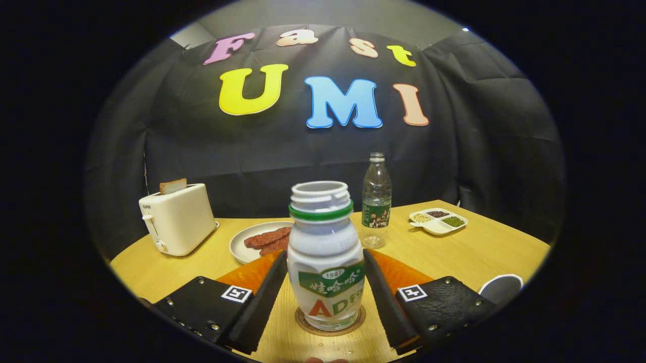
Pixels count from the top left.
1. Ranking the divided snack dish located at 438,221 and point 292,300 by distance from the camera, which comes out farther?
The divided snack dish located at 438,221.
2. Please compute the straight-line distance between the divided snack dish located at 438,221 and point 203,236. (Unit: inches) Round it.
Just about 24in.
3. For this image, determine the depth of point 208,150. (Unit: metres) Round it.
About 0.55m.
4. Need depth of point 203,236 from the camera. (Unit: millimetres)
It's roughly 317mm from the lens.
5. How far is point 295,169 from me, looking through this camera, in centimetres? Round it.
I'd say 64cm.
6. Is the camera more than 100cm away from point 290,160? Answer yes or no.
no
